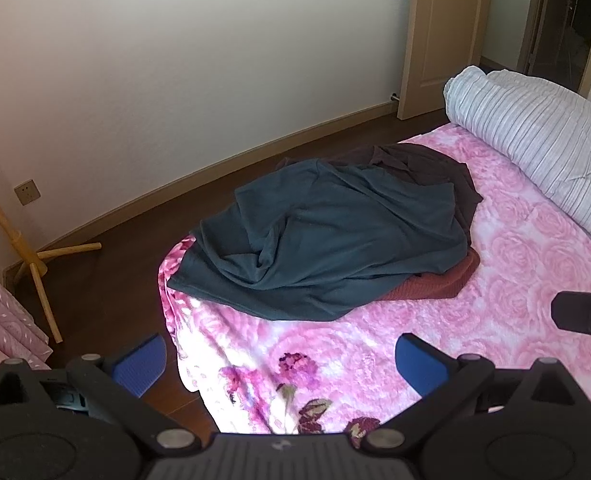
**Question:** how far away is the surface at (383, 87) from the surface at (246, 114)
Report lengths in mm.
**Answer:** 884 millimeters

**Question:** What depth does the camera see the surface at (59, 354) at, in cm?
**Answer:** 126.4 centimeters

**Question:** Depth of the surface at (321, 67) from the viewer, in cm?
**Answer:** 172.1 centimeters

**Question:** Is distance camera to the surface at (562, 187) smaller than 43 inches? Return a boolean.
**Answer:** True

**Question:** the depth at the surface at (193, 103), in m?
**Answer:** 1.502 meters

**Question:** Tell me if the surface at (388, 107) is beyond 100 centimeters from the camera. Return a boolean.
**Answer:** True

